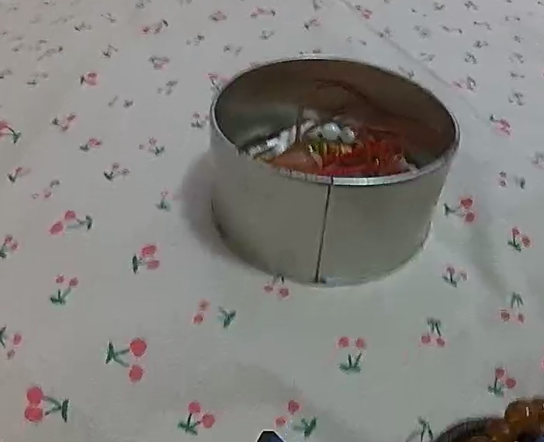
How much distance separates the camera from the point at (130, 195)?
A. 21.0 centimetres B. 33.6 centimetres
A
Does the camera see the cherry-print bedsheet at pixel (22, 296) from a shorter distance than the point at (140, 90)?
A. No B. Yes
B
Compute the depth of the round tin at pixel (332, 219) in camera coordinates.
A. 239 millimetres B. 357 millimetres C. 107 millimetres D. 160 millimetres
D
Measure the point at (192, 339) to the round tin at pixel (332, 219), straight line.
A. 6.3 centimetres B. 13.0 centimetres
A
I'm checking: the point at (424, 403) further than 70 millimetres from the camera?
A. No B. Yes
B
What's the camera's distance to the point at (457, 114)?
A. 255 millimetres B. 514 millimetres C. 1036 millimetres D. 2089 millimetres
A
